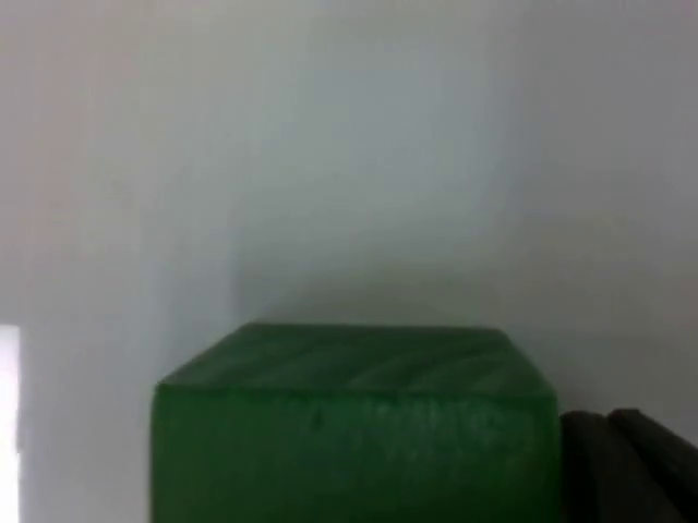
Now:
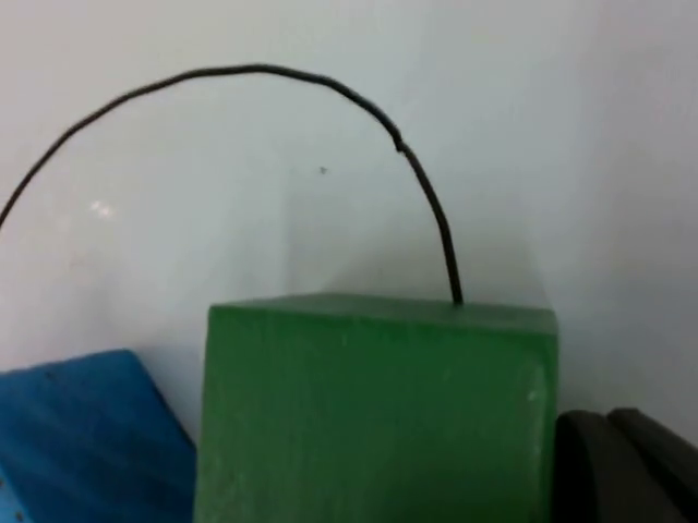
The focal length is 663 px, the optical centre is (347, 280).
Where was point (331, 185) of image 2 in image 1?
out of view
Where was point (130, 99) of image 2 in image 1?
out of view
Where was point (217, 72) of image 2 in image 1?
out of view
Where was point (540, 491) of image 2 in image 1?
on the gripper
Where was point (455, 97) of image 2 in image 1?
out of view
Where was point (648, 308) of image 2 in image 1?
[103, 268]
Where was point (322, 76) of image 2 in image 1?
out of view
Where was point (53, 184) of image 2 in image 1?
out of view
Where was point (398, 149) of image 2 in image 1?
out of view
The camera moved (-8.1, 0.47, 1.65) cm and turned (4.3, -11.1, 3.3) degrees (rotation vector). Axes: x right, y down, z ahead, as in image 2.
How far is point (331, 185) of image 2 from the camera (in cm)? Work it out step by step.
In image 1: out of view, so can't triangulate
Depth by eye ≈ 14.9 cm
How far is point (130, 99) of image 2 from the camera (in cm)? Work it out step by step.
In image 1: out of view, so can't triangulate
Depth by eye ≈ 16.5 cm
